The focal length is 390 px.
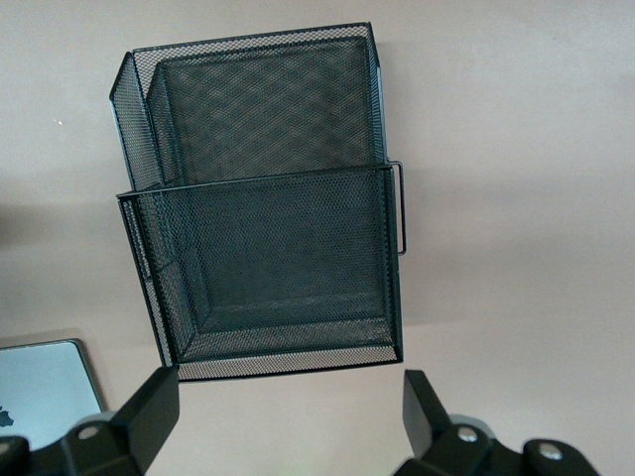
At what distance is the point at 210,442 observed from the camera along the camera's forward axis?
61.1 centimetres

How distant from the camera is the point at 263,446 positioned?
61.3 cm

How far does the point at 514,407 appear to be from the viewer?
58.6 cm

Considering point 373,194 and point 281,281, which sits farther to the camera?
point 281,281

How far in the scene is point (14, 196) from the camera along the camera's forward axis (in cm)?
49.8

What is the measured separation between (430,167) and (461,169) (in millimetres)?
40

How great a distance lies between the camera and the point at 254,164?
483 millimetres

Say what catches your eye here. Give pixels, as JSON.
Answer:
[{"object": "mesh basket", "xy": [392, 257]}]

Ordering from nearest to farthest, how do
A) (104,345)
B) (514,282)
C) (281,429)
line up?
(514,282)
(104,345)
(281,429)

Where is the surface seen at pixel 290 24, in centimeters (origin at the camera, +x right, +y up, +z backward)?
(-3.4, 24.7, -43.7)

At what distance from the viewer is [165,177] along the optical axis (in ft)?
1.429

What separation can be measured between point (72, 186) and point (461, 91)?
1.651 feet

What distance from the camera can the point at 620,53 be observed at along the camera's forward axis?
1.451ft

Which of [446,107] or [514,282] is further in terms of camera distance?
[514,282]

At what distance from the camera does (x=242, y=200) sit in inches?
19.40

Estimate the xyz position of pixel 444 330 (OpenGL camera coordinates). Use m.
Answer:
(0.179, -0.131, -0.549)

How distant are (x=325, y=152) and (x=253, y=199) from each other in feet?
0.361
